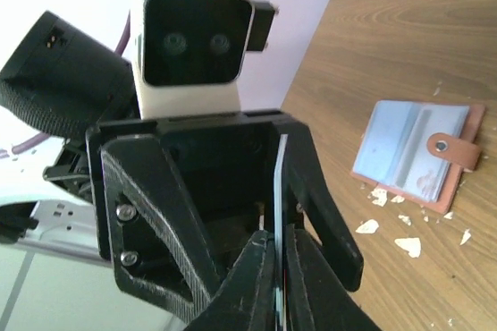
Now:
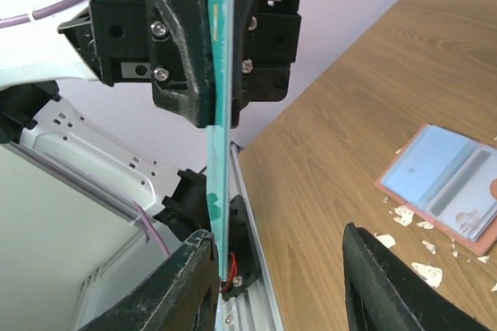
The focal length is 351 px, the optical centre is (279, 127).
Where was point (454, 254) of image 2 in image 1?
[425, 219]
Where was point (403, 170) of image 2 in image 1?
[368, 153]
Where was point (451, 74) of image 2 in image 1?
[389, 44]
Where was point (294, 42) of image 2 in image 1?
moved
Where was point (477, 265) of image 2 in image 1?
[445, 223]
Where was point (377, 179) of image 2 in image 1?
[351, 168]
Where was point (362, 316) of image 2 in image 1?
on the gripper
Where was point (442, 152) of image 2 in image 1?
[394, 123]
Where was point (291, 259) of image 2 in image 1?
hidden
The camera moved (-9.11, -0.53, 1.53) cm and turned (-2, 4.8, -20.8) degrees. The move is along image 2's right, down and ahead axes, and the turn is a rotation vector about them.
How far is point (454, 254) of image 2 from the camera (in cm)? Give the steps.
Same point in image 1: (425, 219)
Lens distortion: small
Corrected for the turn = (425, 219) rotated by (2, -4.8, 20.8) degrees = (353, 243)
Parallax in x = 353 - 454 = -101 px
Pixels from centre = 353 - 279 = 74 px
Depth = (focal length × move right - pixels from centre × move ahead) / parallax = (351 × (-9.11) - 74 × 1.53) / (-101) = (-3197.61 - 113.22) / (-101) = -3310.83 / (-101) = 32.8 cm
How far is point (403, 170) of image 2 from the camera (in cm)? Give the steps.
Same point in image 1: (368, 153)
Lens distortion: small
Corrected for the turn = (368, 153) rotated by (2, -4.8, 20.8) degrees = (325, 165)
Parallax in x = 325 - 403 = -78 px
Pixels from centre = 325 - 279 = 46 px
Depth = (focal length × move right - pixels from centre × move ahead) / parallax = (351 × (-9.11) - 46 × 1.53) / (-78) = (-3197.61 - 70.38) / (-78) = -3267.99 / (-78) = 41.9 cm
